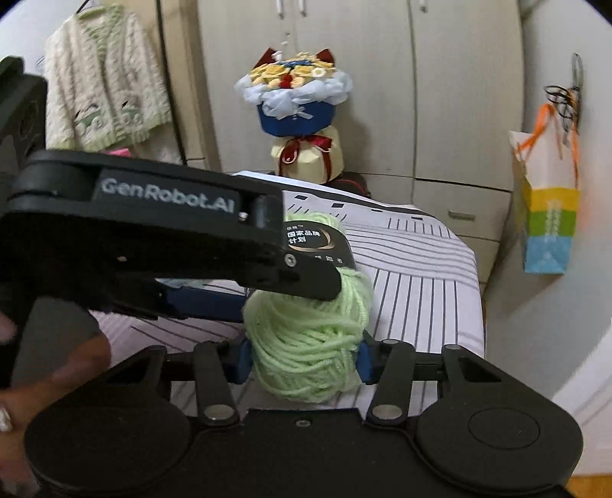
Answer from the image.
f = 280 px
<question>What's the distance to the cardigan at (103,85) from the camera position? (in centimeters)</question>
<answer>About 73.4 centimeters.</answer>
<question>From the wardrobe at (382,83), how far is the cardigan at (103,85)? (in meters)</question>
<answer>About 1.026 meters.</answer>
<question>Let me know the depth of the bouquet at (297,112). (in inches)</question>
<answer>About 23.4 inches.</answer>
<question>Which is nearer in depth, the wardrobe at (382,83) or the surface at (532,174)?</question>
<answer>The surface at (532,174).</answer>
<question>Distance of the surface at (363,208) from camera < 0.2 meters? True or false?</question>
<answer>False.</answer>
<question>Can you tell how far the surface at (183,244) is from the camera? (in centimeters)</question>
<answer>About 6.3 centimeters.</answer>
